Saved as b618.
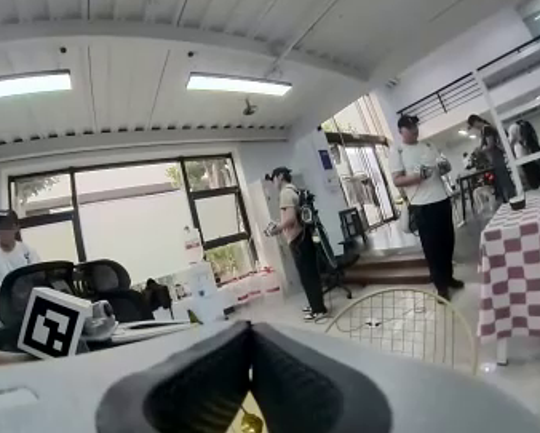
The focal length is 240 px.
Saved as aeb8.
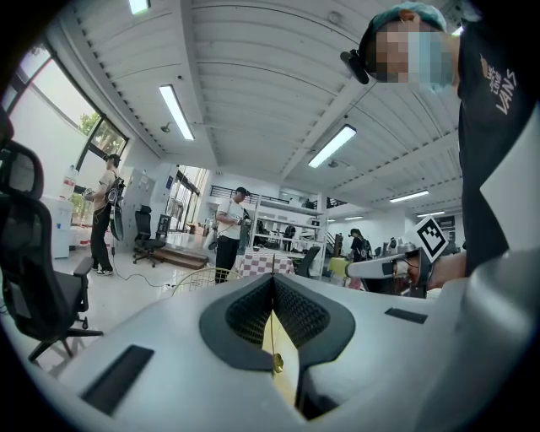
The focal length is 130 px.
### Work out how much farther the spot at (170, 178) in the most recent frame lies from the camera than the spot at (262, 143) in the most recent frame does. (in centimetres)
~103 cm

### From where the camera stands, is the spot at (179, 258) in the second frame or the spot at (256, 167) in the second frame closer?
The spot at (179, 258) in the second frame

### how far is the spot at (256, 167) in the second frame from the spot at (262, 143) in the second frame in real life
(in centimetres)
~114 cm

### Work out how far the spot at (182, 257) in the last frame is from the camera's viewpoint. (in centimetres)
~272 cm

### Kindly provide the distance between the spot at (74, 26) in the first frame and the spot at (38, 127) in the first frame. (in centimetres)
~174 cm

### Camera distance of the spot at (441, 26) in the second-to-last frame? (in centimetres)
~223 cm

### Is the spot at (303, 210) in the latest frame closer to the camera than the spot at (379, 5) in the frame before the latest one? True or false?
False

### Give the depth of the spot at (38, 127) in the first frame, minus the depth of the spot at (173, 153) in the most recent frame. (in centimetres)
-100 cm

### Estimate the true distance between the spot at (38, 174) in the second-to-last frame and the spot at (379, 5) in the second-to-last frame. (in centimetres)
~489 cm

